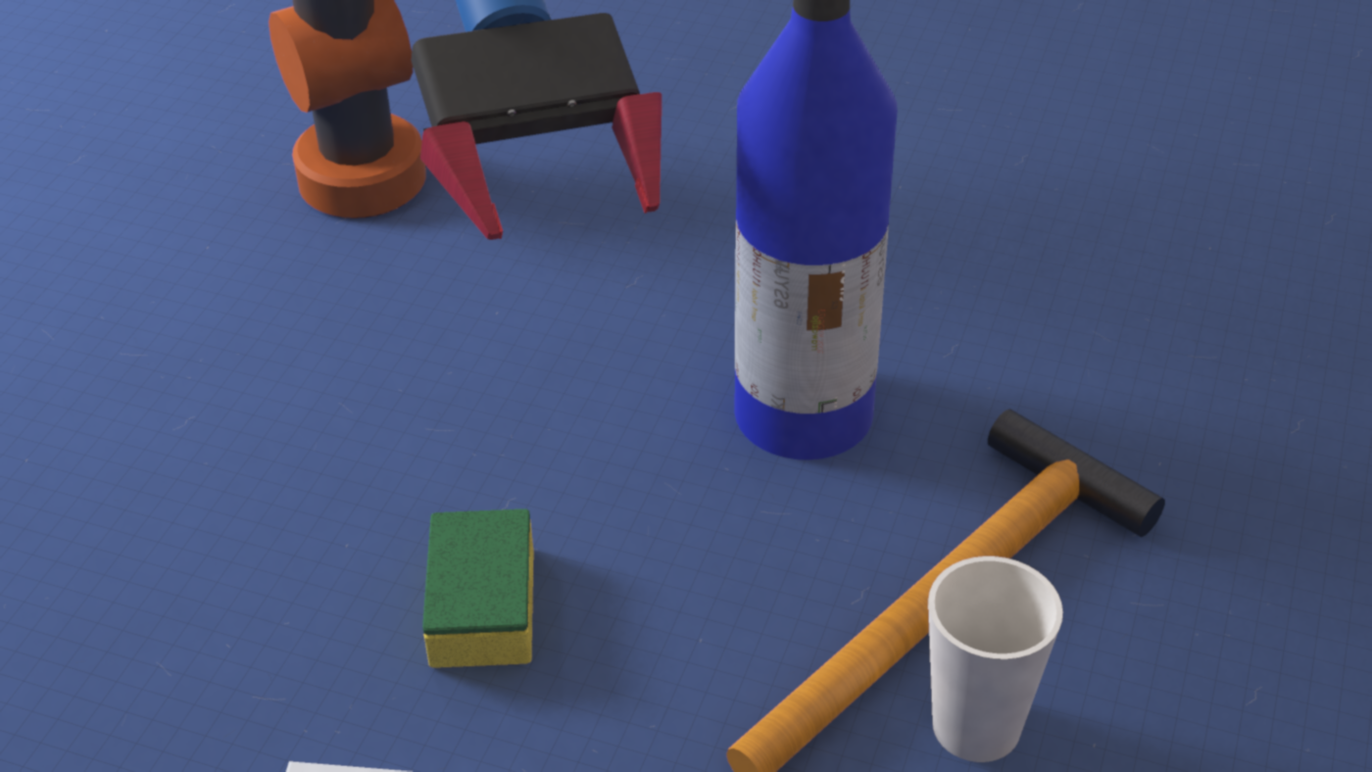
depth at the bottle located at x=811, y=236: 103.0 centimetres
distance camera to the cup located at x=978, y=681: 92.8 centimetres
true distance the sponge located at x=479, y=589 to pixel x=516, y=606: 2.5 centimetres
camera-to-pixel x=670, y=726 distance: 100.4 centimetres
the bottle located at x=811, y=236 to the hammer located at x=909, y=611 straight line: 21.4 centimetres
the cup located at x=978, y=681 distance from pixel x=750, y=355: 27.1 centimetres
